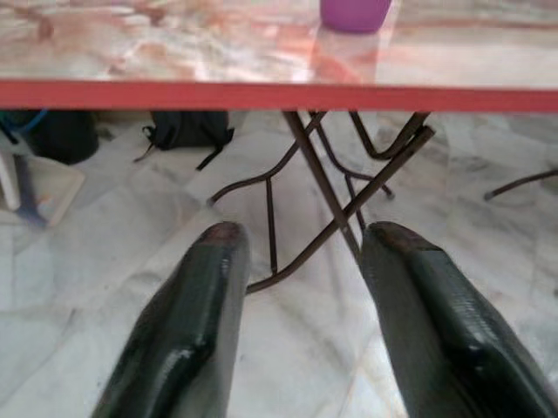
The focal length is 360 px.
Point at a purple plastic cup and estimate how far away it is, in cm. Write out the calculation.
Pixel: (342, 15)
Edge pixels: (322, 16), (385, 16)
Span in pixels = 385 - 322 = 63 px
Real span: about 5.3 cm
Depth = focal length * real span / span in pixels = 360 * 5.3 / 63 = 30.3 cm
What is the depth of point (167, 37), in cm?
27.0
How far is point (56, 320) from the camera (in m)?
0.879
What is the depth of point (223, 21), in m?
0.306
